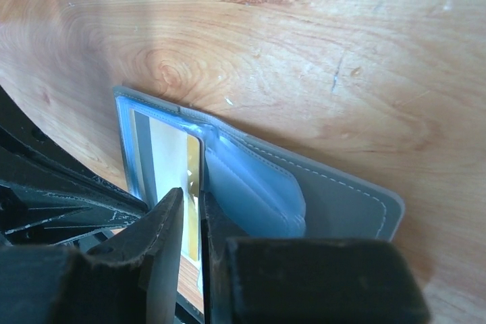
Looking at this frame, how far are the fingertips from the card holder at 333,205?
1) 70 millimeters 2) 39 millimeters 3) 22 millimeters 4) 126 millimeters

1) 70 millimeters

